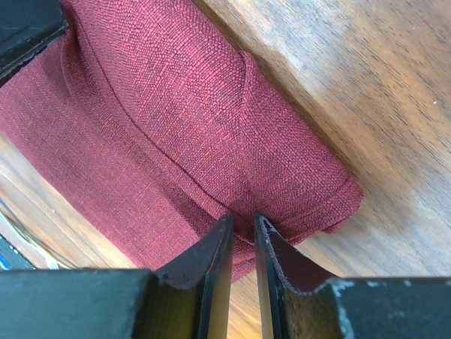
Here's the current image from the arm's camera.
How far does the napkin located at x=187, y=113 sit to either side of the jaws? Left: 2.5 cm.
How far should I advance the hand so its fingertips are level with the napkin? 2.9 cm.
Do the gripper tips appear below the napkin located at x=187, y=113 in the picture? Yes.
